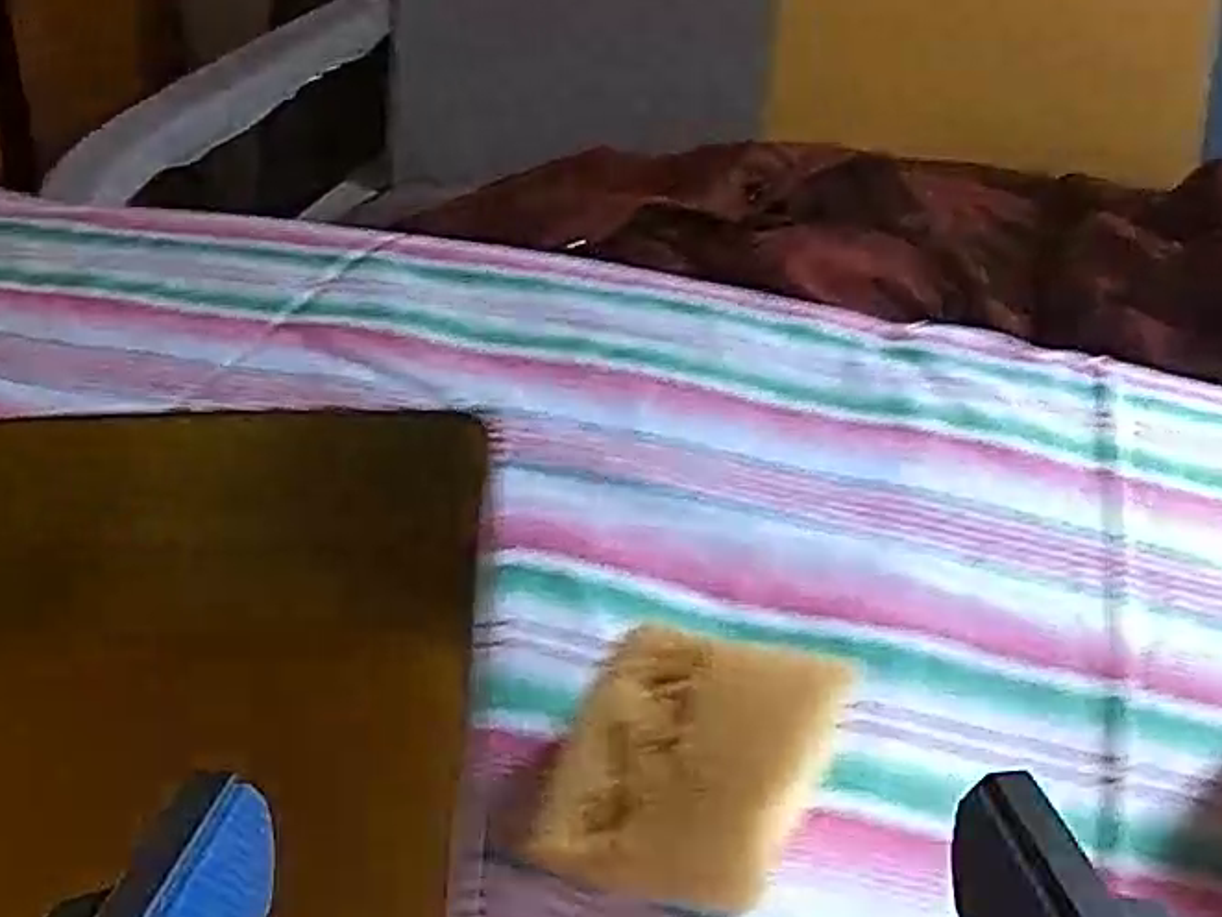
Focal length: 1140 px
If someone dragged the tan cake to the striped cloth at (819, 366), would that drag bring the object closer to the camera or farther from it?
farther
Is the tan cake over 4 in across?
no
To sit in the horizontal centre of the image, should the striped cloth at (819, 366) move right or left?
left
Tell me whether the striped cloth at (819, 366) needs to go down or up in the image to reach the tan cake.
down
